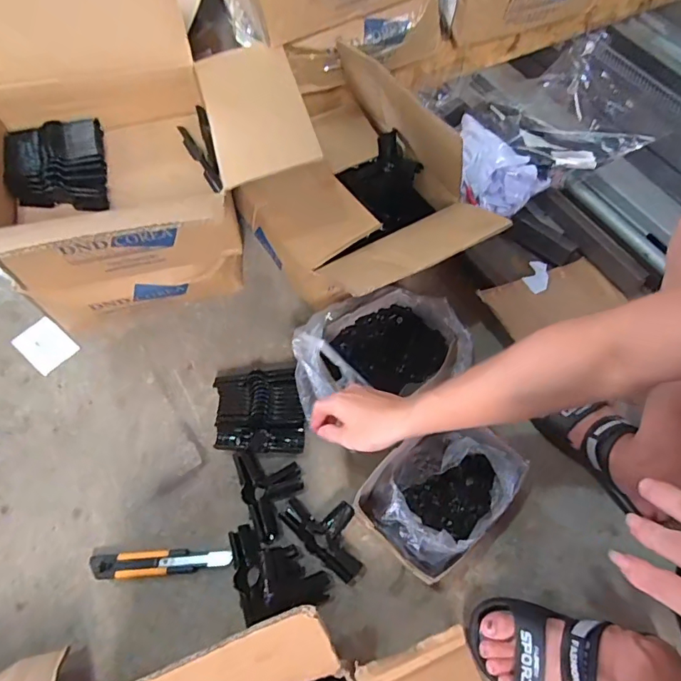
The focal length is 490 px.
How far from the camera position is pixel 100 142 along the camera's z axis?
2.681ft

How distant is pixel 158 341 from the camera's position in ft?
2.77

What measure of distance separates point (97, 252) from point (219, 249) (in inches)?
6.39

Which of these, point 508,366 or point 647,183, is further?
point 647,183

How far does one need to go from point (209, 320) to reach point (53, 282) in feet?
0.75

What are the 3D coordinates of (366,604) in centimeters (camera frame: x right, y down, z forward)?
(3.7, 35.7, 65.0)

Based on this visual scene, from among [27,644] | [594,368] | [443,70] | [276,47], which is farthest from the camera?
[443,70]

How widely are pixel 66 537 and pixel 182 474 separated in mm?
170

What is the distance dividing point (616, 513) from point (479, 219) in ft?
1.51

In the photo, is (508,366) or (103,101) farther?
(103,101)

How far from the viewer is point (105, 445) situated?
77.0 cm

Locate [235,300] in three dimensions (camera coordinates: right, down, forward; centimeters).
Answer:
(-17.9, -6.9, 86.3)

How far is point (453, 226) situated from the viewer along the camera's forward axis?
2.296 feet

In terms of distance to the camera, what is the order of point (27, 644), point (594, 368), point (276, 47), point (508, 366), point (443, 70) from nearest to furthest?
1. point (594, 368)
2. point (508, 366)
3. point (27, 644)
4. point (276, 47)
5. point (443, 70)

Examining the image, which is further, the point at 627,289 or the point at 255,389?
the point at 627,289

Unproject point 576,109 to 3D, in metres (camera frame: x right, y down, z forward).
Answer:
(0.432, -0.421, 0.865)

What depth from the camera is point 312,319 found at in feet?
2.44

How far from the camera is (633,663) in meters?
0.48

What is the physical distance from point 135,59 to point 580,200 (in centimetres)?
77.9

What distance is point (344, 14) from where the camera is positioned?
0.76 meters

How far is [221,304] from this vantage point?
2.831 ft

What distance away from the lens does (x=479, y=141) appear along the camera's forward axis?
83.8cm

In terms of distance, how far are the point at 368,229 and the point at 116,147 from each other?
438 millimetres
